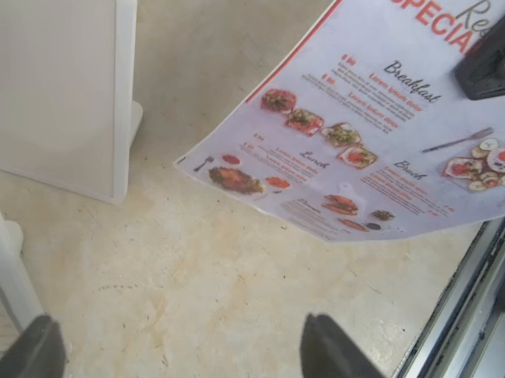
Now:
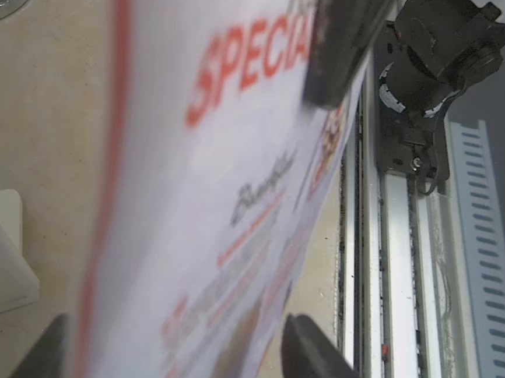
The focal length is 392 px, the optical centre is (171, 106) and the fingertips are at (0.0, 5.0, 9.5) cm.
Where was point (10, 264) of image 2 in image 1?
[118, 158]
